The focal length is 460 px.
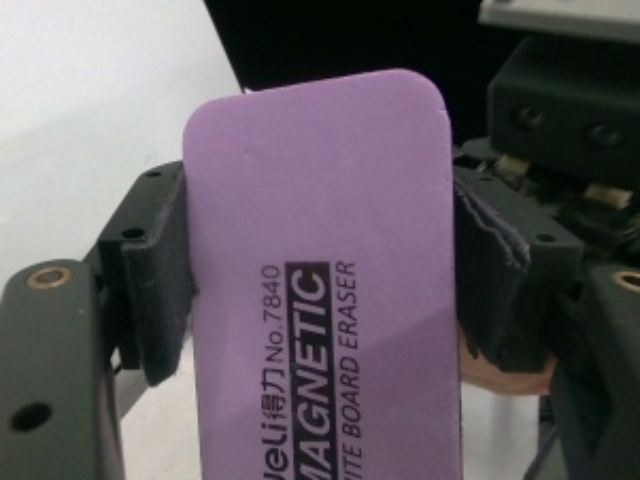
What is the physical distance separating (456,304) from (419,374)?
0.016 metres

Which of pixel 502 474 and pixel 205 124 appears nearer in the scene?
pixel 205 124

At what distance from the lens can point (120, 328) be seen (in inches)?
3.20

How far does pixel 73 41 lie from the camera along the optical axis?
0.196 metres

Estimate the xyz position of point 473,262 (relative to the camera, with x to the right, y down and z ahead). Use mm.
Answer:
(29, 4, 91)

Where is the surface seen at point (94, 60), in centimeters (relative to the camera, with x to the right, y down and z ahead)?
(-10.4, -8.3, 20.4)

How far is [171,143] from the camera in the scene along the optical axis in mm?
239

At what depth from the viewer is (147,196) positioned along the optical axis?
0.298 feet

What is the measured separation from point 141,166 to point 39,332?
0.170 meters

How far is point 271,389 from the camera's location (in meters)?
0.099

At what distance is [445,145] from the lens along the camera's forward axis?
89 mm

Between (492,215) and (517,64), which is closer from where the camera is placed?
(492,215)

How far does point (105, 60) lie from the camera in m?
0.209

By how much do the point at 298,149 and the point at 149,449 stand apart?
0.557 feet

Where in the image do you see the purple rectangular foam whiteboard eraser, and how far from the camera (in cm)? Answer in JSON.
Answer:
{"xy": [324, 296], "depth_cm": 9.7}

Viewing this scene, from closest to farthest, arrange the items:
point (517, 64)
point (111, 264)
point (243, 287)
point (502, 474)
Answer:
point (111, 264) → point (243, 287) → point (517, 64) → point (502, 474)

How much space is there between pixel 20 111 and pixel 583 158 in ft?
0.648

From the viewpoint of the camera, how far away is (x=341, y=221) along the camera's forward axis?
0.308ft
